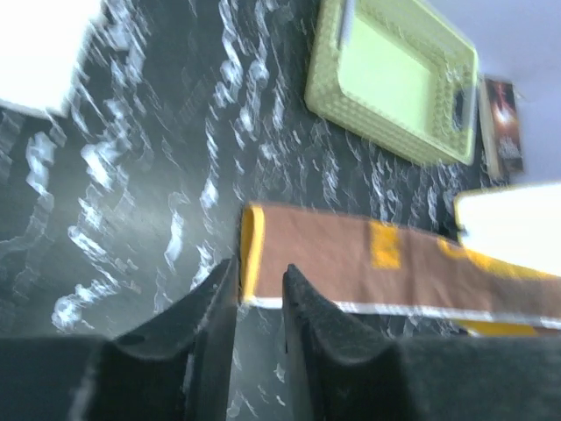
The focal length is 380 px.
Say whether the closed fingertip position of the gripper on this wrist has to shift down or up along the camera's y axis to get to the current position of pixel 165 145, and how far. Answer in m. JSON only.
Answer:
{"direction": "up", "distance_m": 0.092}

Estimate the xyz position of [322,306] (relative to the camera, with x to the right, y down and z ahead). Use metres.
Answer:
(0.011, 0.025, 0.097)

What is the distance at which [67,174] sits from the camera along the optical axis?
0.354 meters

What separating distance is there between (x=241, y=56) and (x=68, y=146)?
233 millimetres

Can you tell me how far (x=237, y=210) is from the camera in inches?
17.97

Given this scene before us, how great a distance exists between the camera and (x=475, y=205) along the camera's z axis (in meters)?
0.679

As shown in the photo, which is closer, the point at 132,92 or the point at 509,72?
the point at 132,92

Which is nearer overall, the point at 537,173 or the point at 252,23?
the point at 252,23

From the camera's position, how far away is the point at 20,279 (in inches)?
12.89

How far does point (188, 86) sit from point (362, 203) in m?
0.302

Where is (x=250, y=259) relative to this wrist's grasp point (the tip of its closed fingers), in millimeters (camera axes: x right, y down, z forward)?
(-27, 38, 301)

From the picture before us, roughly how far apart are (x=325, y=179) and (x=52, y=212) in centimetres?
34.1

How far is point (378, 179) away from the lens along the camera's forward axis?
599mm

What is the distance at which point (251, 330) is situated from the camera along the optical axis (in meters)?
0.459

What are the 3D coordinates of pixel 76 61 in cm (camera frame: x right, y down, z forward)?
(-19.9, -14.5, 36.0)

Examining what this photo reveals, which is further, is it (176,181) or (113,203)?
(176,181)

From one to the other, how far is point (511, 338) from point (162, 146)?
411 mm

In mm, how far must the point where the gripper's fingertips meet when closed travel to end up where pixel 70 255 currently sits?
280

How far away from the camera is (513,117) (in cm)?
82.9

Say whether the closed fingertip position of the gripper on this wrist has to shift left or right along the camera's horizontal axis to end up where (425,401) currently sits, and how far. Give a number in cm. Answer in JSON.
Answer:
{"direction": "right", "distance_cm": 2.5}

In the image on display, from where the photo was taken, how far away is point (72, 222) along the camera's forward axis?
0.354 metres

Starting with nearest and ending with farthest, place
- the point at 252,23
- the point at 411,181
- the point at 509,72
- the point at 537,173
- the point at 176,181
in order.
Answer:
1. the point at 176,181
2. the point at 252,23
3. the point at 411,181
4. the point at 509,72
5. the point at 537,173

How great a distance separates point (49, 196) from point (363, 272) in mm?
393

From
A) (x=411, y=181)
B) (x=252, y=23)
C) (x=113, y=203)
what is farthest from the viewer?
(x=411, y=181)

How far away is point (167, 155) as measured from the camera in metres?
0.411

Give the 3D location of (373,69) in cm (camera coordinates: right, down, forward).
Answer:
(14.6, -22.1, 60.3)

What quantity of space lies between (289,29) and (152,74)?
8.28 inches
